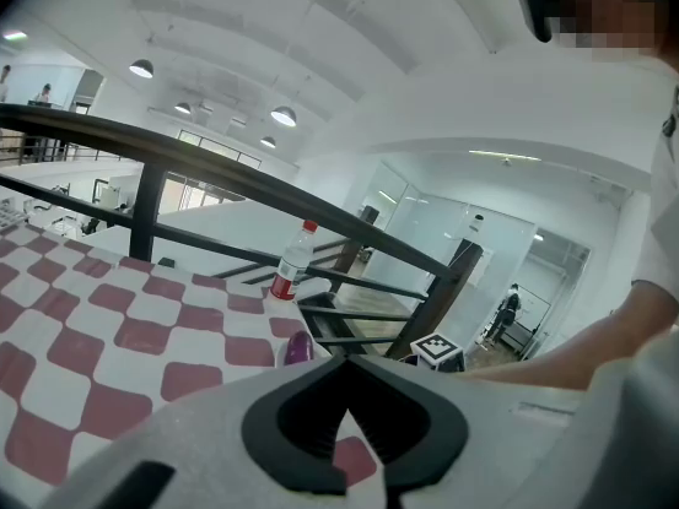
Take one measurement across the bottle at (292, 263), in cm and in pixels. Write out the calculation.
Physical size ~ 20.3 cm
Edges: (277, 297), (313, 222)
Size in pixels = sqrt((313 - 277)**2 + (297 - 222)**2) = 83 px
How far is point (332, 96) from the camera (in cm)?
327.7
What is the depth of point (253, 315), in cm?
39.7
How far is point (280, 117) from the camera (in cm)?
291.4
